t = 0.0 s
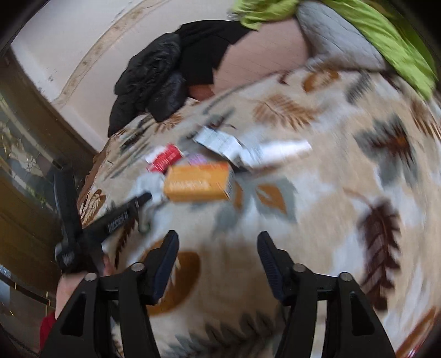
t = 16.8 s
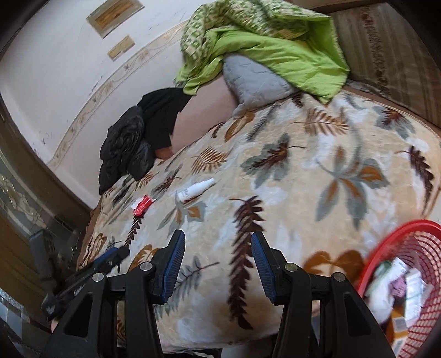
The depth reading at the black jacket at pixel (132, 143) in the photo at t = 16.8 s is 27.8 inches.
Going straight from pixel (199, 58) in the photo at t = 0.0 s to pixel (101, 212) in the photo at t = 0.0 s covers 22.4 inches.
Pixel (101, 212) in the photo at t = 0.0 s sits 14.8 inches from the camera.
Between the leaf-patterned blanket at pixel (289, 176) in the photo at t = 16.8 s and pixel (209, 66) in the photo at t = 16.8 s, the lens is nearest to the leaf-patterned blanket at pixel (289, 176) in the photo at t = 16.8 s.
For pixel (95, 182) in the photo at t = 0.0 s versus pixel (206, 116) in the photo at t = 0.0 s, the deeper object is pixel (95, 182) in the photo at t = 0.0 s.
